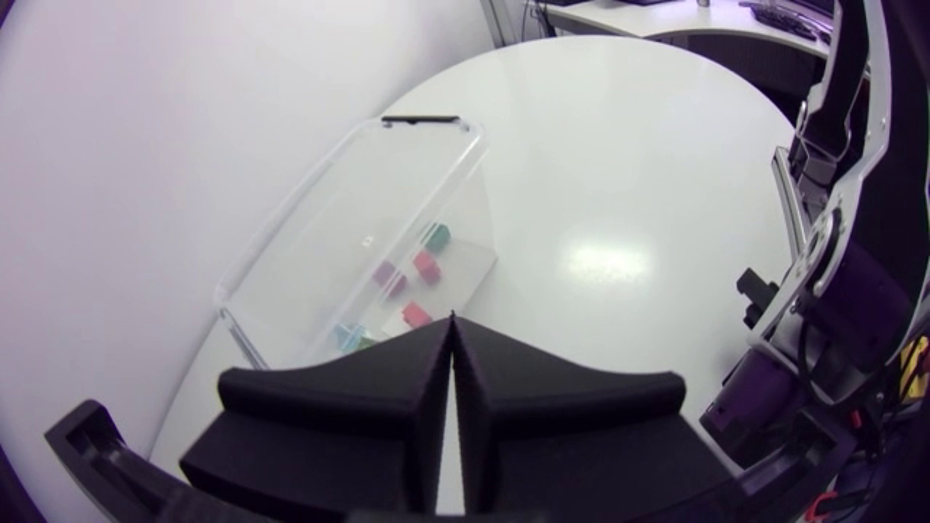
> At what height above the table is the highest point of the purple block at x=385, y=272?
around 17 cm
